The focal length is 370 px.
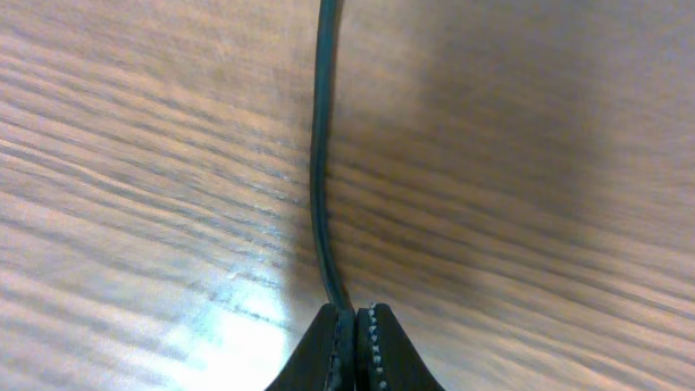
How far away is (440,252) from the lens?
0.111 meters

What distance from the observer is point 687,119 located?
0.351ft

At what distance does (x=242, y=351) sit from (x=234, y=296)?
1.7 centimetres

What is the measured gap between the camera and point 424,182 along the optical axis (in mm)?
111

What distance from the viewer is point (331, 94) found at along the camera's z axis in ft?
0.365

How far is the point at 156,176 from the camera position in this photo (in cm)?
11.4

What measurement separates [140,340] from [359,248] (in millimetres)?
74

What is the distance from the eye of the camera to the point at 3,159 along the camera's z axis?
0.116m

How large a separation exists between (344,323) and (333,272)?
0.081ft

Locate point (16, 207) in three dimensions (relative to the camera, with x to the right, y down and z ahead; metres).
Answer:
(-0.103, 0.004, 0.116)

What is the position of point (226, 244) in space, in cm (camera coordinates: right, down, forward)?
(-3.7, 1.5, 11.4)

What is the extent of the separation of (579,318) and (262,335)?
97 millimetres

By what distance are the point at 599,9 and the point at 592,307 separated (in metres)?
0.089

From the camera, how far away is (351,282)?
0.368 ft

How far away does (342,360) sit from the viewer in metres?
0.076

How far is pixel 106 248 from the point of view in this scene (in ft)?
0.378

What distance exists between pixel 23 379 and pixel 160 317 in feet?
0.158

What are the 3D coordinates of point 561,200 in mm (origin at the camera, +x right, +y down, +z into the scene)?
(64, 2, 109)
